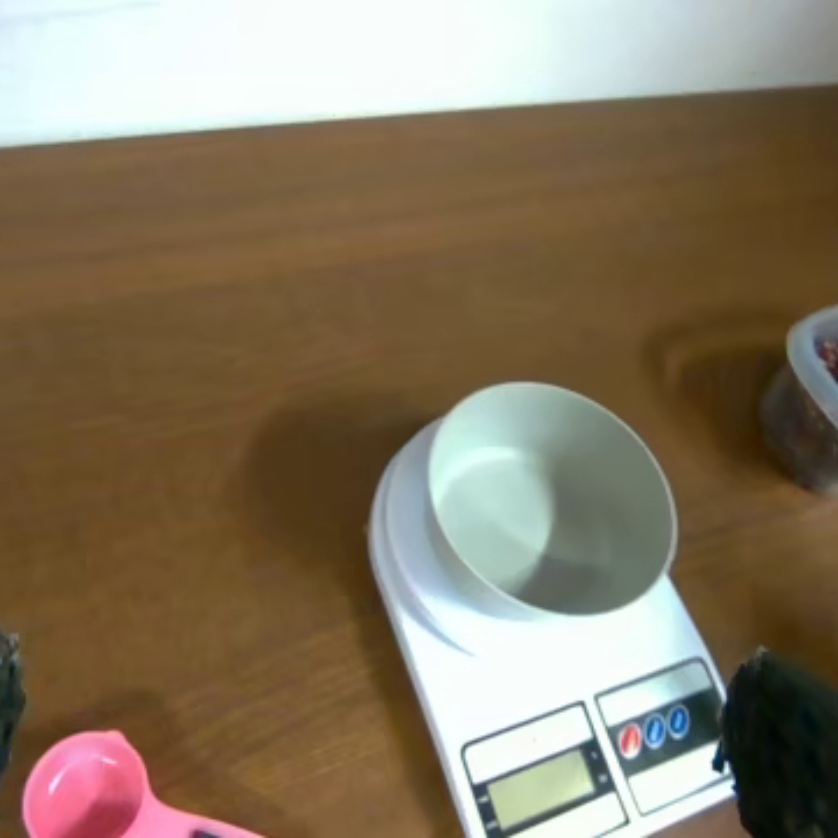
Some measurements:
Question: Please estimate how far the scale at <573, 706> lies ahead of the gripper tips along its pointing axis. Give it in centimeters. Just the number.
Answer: 19.1

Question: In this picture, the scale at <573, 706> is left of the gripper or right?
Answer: right

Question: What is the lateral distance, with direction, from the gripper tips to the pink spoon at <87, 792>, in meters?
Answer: left 0.123

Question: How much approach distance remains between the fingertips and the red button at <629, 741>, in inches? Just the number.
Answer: 7.2

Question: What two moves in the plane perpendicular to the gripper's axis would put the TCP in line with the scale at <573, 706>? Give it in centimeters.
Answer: right 9.0, down 20.8

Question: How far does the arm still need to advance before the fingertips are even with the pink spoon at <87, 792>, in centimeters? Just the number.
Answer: 13.9

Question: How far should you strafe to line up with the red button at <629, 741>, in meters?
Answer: right 0.117

